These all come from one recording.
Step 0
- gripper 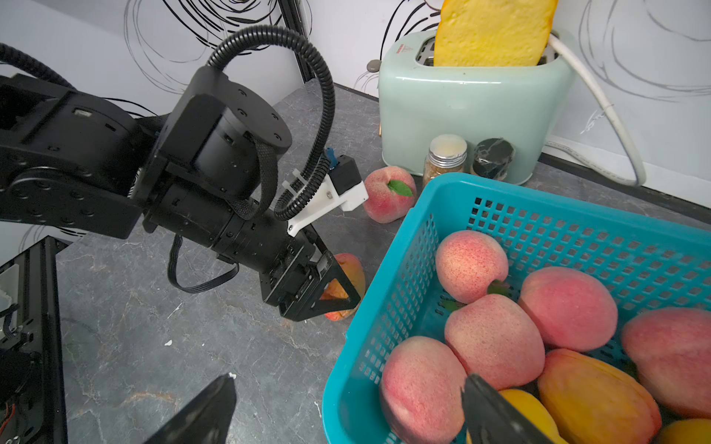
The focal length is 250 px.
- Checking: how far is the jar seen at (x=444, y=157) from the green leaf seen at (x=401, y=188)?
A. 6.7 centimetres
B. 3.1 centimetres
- A
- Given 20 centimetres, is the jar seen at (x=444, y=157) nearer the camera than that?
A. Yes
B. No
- B
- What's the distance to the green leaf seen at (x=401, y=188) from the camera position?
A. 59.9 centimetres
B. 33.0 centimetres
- B
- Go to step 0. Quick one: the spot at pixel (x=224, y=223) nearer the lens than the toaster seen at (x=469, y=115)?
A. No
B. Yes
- B
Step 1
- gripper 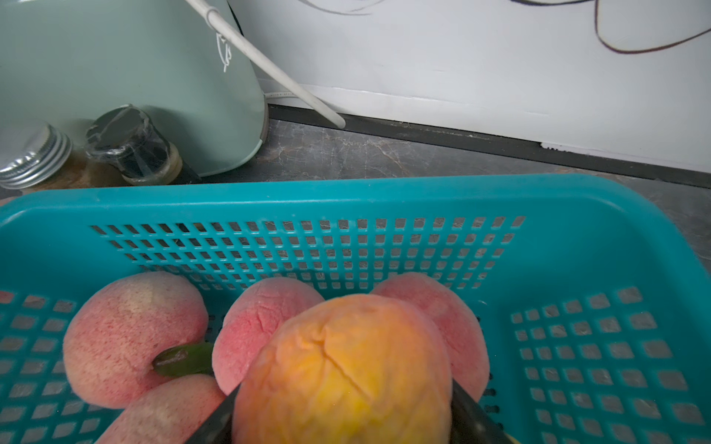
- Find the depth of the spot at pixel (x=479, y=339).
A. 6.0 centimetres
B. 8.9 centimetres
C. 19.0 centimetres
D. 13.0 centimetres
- D
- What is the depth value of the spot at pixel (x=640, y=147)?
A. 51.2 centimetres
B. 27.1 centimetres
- B
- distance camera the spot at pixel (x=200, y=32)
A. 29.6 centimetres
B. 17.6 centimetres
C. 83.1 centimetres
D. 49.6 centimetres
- B
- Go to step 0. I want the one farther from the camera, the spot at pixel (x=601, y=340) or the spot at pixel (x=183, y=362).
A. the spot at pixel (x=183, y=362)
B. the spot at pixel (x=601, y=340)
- A
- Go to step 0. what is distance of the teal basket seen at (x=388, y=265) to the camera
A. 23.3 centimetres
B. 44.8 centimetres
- A
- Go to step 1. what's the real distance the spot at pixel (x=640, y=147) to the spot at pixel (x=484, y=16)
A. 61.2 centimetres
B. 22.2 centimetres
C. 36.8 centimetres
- B
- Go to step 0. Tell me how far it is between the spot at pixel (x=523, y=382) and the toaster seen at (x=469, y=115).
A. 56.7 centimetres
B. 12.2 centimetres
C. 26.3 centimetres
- C
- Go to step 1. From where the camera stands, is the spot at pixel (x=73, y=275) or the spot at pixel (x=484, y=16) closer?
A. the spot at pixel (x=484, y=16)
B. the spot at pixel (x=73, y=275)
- B
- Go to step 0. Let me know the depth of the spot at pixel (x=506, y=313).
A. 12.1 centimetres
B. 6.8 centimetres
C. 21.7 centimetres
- C
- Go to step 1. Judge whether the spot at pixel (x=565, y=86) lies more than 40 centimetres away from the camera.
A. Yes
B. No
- B
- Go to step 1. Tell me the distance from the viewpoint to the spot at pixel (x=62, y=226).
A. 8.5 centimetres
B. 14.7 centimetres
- B
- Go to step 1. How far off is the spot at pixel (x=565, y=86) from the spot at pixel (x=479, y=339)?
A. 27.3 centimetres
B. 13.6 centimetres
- A
